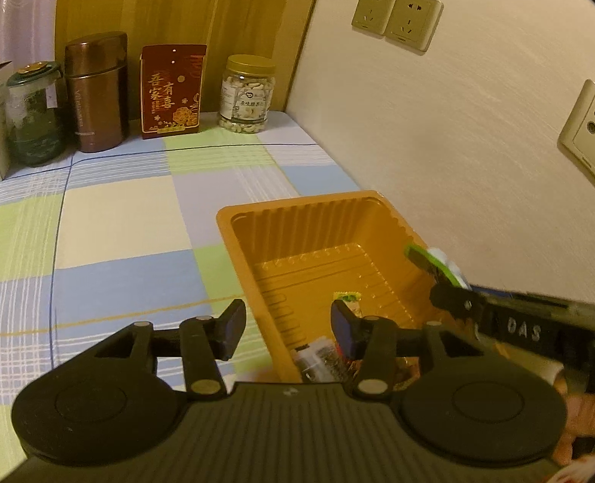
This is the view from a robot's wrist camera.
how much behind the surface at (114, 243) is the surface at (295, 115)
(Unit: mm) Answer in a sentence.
The offset in depth of the surface at (295, 115) relative to the surface at (114, 243) is 321 mm.

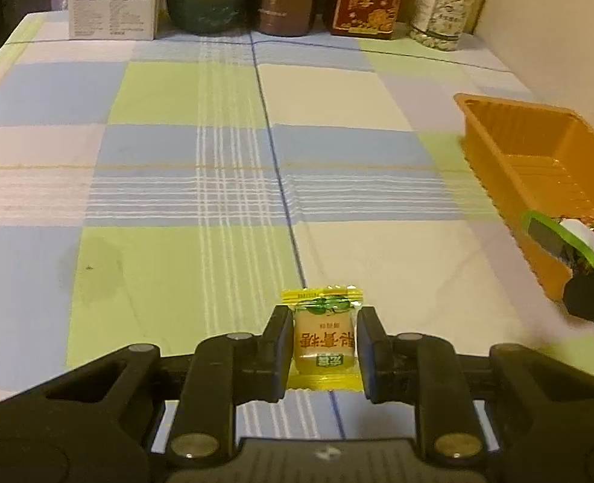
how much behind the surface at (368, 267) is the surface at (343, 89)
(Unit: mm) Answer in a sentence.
The offset in depth of the surface at (343, 89) relative to the surface at (368, 267) is 192 mm.

